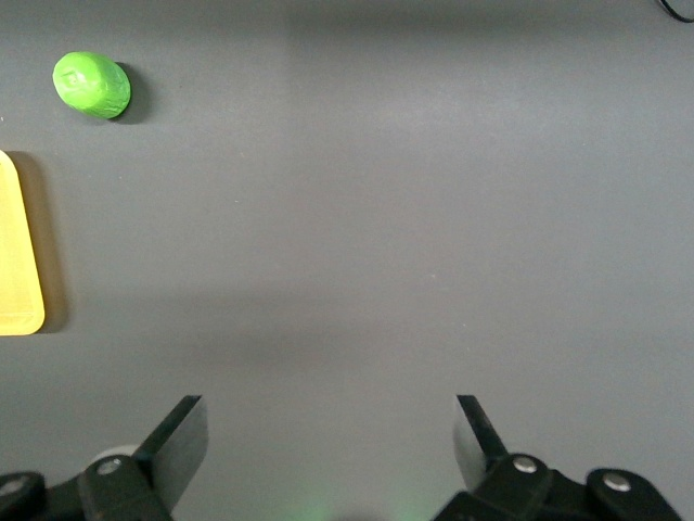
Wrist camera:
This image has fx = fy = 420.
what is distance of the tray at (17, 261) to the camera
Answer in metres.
It's about 0.604 metres away.
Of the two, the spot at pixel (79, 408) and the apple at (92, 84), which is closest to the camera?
I'd say the apple at (92, 84).
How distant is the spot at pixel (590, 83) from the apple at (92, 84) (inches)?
About 24.3 inches, straight-line.
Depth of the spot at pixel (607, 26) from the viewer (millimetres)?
Roughly 520 millimetres from the viewpoint.
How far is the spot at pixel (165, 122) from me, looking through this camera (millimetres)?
That's 560 millimetres.
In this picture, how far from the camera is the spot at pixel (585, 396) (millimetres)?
Somewhere near 627 millimetres.
